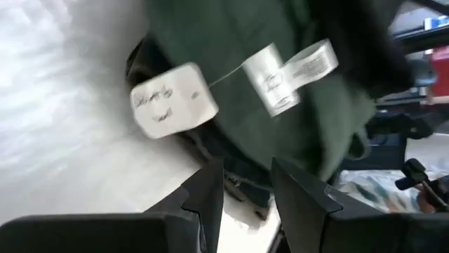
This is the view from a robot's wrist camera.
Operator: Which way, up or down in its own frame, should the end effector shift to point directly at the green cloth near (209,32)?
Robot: Up
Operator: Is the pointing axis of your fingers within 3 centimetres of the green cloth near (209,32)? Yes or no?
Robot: No
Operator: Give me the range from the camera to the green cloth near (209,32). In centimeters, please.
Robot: 14.0 centimetres
